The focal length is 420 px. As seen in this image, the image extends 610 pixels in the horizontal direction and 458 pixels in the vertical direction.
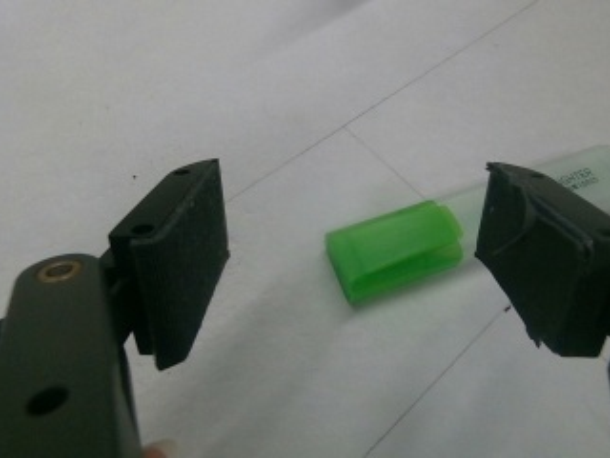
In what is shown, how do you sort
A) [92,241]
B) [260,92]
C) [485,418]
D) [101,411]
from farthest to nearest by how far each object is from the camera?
[260,92] → [92,241] → [485,418] → [101,411]

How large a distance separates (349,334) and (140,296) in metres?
0.071

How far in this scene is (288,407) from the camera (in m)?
0.121

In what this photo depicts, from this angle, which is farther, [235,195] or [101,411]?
[235,195]

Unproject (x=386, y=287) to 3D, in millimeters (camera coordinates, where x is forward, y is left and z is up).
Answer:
(131, -26, -19)

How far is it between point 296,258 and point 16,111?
0.133 meters

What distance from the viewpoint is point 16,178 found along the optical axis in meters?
0.159

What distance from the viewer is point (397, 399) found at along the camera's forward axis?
0.121 meters

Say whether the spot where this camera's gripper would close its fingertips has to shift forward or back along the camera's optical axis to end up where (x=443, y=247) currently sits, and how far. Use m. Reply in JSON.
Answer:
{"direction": "forward", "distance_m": 0.023}

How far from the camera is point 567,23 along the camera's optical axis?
0.206m

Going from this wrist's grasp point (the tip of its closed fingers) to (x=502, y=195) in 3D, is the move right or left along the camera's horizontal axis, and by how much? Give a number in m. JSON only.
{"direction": "right", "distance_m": 0.037}

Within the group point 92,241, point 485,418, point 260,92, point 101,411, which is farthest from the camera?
point 260,92

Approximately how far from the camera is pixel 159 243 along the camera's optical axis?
7.6 centimetres

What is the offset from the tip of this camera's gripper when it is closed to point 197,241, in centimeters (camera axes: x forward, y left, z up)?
(-1.3, 3.4, -0.7)

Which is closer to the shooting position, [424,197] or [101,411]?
[101,411]

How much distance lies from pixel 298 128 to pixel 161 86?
0.210 ft

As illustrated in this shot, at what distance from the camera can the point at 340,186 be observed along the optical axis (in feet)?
0.518

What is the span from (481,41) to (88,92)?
0.183m

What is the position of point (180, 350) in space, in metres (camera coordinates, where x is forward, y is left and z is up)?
(0.087, 0.026, -0.025)

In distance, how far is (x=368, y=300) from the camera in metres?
0.136

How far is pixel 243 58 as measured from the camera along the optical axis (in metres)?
0.192

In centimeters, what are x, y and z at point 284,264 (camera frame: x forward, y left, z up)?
(14.2, 0.7, -1.2)

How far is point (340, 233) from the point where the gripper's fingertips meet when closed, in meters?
0.029

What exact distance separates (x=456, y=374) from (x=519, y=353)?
22 millimetres

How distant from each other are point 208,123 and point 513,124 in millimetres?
129

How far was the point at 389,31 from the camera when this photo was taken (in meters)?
0.202
